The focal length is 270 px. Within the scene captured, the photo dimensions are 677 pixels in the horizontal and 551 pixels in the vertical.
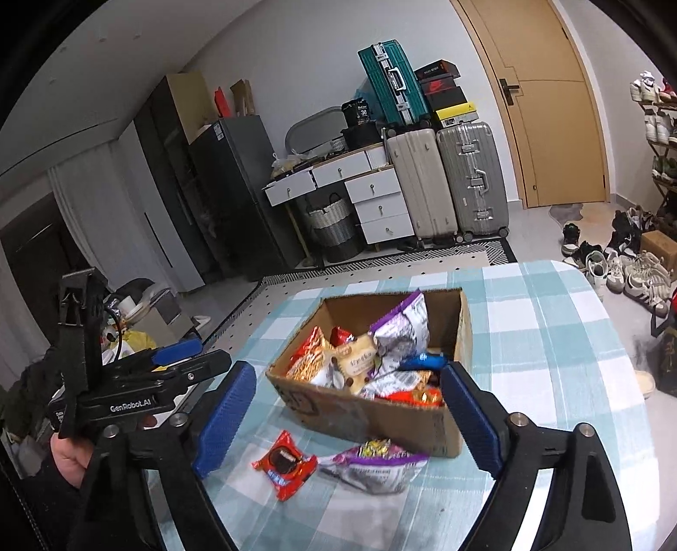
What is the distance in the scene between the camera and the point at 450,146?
1.543 meters

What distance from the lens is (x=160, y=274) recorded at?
307.3 centimetres

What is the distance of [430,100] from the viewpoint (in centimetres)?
152.9

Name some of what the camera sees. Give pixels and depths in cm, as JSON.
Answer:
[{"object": "blue wrapper", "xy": [422, 361], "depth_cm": 28.3}, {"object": "purple-and-white bag", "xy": [374, 465], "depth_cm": 19.4}, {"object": "tall purple bag", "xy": [402, 327], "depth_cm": 28.1}]

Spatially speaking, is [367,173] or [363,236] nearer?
[367,173]

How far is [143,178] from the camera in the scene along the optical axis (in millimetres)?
2581

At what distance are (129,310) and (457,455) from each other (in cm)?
171.2

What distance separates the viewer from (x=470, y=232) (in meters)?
1.780

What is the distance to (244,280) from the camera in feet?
9.547

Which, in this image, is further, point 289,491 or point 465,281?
point 465,281

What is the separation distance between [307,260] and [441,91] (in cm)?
191.4

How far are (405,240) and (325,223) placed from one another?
0.684 m

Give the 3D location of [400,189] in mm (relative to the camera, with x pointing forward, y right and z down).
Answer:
(1855, 455, -638)

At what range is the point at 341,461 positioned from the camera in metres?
0.223

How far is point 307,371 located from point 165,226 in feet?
11.351

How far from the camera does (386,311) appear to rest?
36.9 cm

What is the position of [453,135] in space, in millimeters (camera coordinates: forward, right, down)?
(1488, 761, -962)

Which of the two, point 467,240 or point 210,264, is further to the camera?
point 210,264
